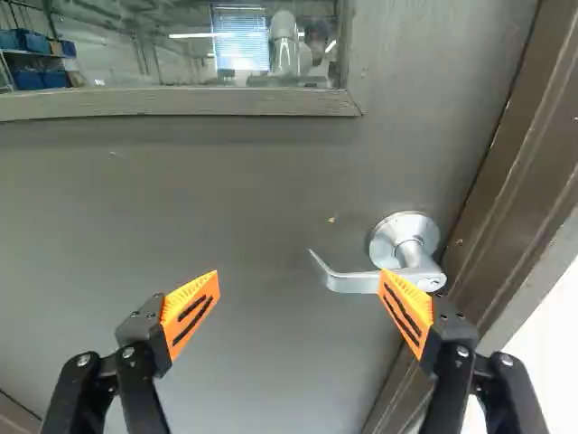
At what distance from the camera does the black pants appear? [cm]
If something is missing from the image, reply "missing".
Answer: missing
Measure how far the surface at (394, 15) and the surface at (117, 90) are from each other. [cm]
Answer: 24.4
how far away is the surface at (54, 354) from the camera in this shot
[cm]
Answer: 40.7
Tell me the distance from the viewpoint to the silver lever handle. [cm]
If something is missing from the image, reply "missing".
Answer: 21.6
